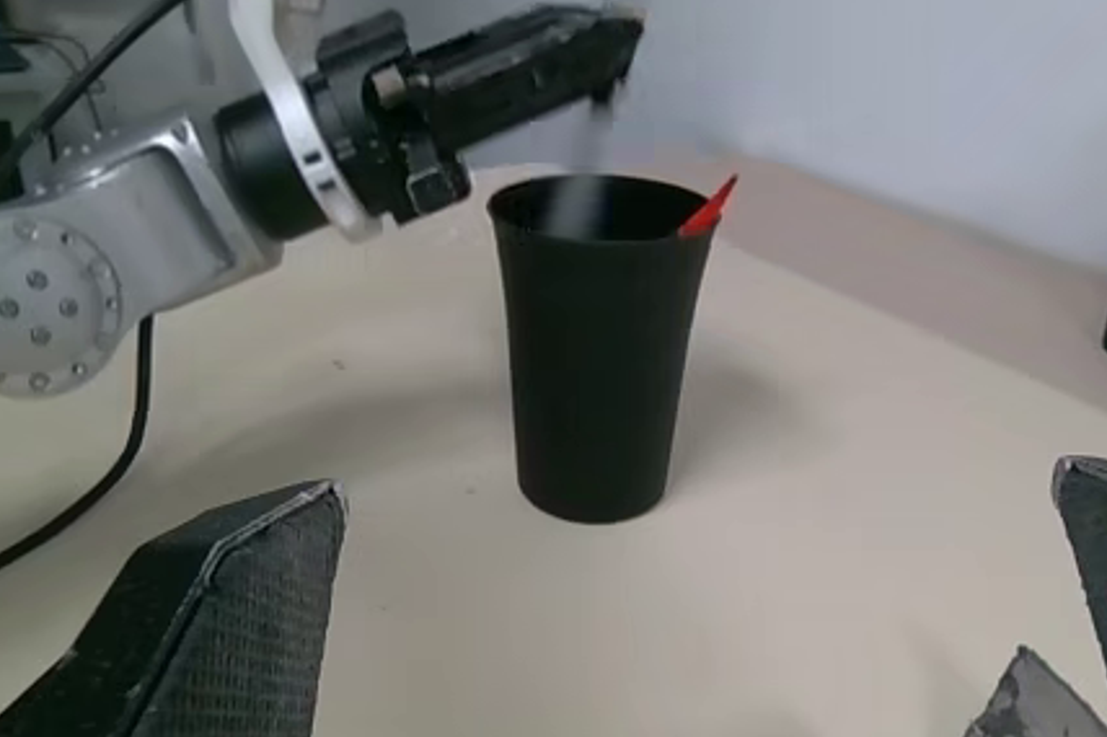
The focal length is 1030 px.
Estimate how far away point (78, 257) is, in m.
0.306
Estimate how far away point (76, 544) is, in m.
0.361
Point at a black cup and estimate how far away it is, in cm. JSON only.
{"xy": [609, 350], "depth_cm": 34.7}
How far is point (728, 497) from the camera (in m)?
0.410
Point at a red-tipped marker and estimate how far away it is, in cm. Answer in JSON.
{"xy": [707, 218], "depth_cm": 34.7}
